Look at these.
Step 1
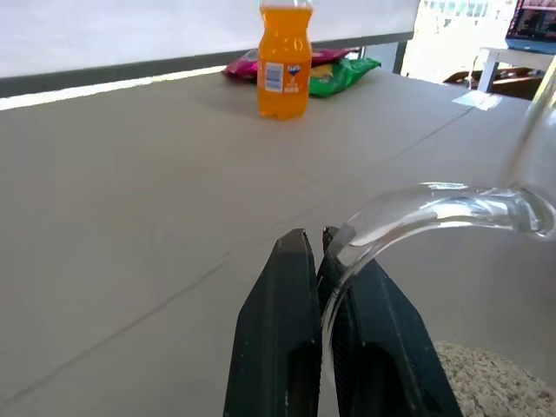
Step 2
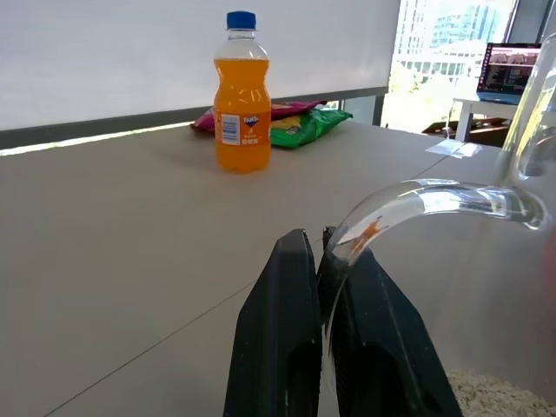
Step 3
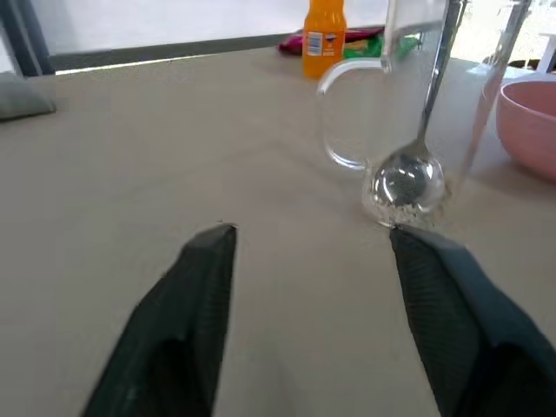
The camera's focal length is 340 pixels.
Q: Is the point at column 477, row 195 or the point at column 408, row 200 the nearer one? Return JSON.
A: {"value": "point at column 408, row 200"}
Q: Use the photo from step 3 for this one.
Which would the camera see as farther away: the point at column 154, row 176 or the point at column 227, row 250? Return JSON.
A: {"value": "point at column 154, row 176"}
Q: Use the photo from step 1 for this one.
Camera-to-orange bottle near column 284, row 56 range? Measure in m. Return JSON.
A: {"value_m": 0.371}
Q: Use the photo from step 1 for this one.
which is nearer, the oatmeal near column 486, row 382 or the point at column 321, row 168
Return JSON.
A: {"value": "oatmeal near column 486, row 382"}
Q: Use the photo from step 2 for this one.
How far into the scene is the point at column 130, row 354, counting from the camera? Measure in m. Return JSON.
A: {"value_m": 0.159}
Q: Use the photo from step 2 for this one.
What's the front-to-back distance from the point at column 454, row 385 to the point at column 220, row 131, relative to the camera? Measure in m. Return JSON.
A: {"value_m": 0.243}
